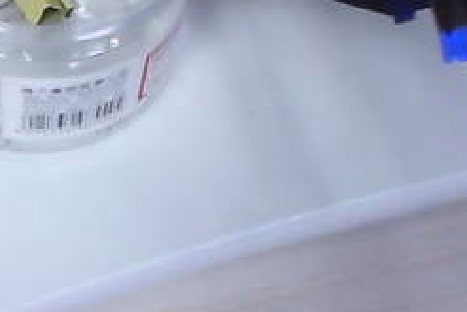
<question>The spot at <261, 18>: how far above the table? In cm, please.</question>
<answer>0.0 cm</answer>
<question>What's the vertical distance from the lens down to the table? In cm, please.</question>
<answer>26.0 cm</answer>
